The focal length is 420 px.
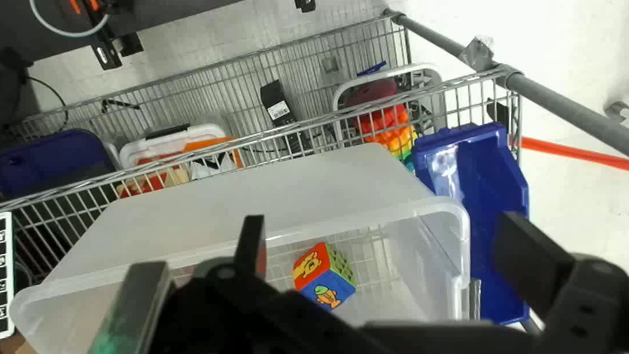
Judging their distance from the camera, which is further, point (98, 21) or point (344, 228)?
point (98, 21)

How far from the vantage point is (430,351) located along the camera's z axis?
89 mm

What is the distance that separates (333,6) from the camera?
1.369 m

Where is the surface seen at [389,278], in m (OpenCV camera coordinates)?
(0.148, 0.200, 0.831)

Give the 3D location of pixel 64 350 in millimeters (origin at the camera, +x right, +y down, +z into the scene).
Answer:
(-341, 237, 564)

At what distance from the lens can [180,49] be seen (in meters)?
1.385

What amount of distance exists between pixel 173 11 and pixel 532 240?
0.947m

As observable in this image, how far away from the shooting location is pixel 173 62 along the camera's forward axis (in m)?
1.403

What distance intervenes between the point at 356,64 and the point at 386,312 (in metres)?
0.882

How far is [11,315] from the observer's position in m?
0.505

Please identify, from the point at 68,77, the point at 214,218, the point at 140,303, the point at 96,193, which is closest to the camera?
the point at 140,303

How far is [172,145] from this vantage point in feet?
4.159

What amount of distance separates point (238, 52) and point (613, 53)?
4.303ft

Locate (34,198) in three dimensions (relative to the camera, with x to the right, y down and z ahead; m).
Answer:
(-0.507, 0.040, 0.755)

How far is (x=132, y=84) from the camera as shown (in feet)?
4.676

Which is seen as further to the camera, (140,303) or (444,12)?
(444,12)

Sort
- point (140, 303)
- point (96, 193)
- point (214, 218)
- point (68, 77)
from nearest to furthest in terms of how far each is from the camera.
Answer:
point (140, 303)
point (214, 218)
point (96, 193)
point (68, 77)

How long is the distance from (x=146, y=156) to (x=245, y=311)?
4.178 ft

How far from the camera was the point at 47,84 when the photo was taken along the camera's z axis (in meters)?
1.397

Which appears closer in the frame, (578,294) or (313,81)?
(578,294)

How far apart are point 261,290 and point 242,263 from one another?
1.7 cm

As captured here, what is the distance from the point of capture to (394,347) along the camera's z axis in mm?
89

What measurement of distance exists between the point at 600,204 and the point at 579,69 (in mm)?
657
